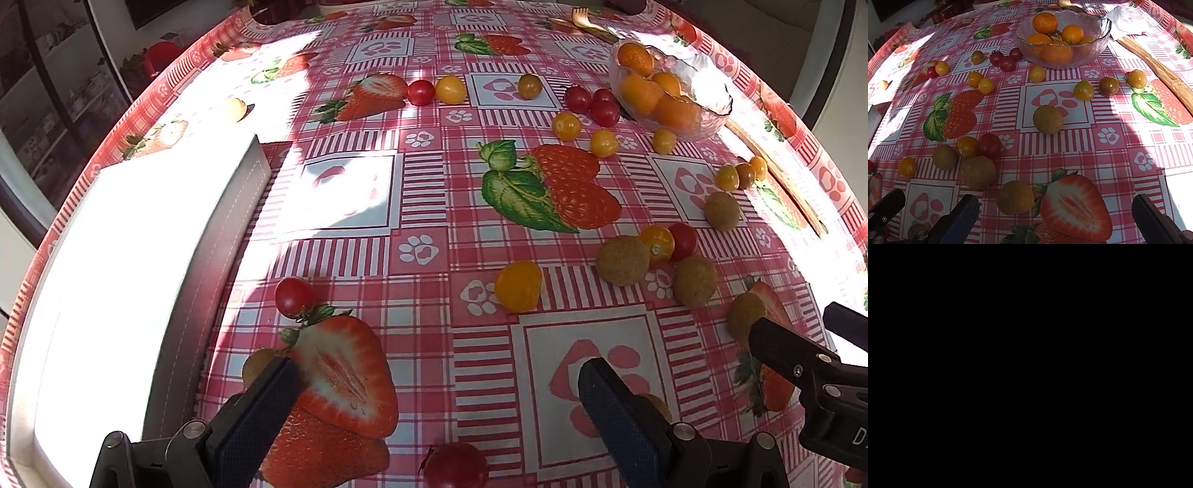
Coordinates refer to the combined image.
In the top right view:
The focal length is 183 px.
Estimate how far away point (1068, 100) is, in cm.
19.1
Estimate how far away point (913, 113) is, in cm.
20.6
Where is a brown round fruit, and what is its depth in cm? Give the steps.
Location: (1015, 198)
Edge pixels: (1011, 180), (1019, 214)
Size in the image = sqrt((1019 - 1011)^2 + (214 - 180)^2) = 35 px
True size: about 2.5 cm
Depth = focal length * true size / size in the image = 183 * 2.5 / 35 = 13.1 cm
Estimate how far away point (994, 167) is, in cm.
14.1
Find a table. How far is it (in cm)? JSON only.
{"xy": [1118, 155], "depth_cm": 15.3}
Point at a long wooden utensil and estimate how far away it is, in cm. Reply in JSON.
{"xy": [1167, 78], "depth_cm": 19.3}
